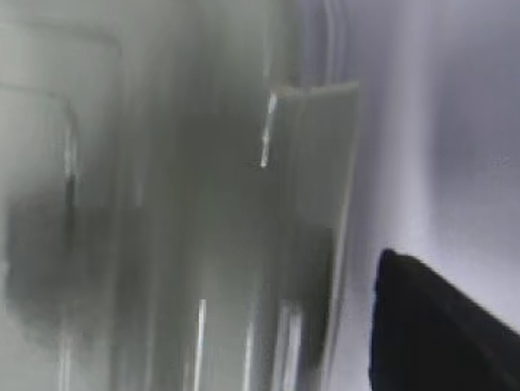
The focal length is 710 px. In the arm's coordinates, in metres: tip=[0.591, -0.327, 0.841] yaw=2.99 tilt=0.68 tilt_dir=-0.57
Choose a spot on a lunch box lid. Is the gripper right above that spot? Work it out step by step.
Lunch box lid: at (105, 199)
Where the gripper would land: (172, 306)
Error right in the picture ~ -0.005 m
Error up in the picture ~ 0.020 m
Picture right, in the arm's axes = (cos(yaw), sin(yaw)) = (cos(2.99), sin(2.99)) = (-0.989, 0.151)
Picture up, in the arm's axes = (-sin(yaw), cos(yaw)) = (-0.151, -0.989)
Move = error right * picture right + error up * picture up = -0.005 * (-0.989, 0.151) + 0.020 * (-0.151, -0.989) = (0.002, -0.021) m
Target = tip + move = (0.591, -0.327) + (0.002, -0.021) = (0.593, -0.348) m
Length of the move = sqrt(0.002**2 + (-0.021)**2) = 0.021 m
Lined up (within 0.02 m)? 0.021 >= 0.02, so no
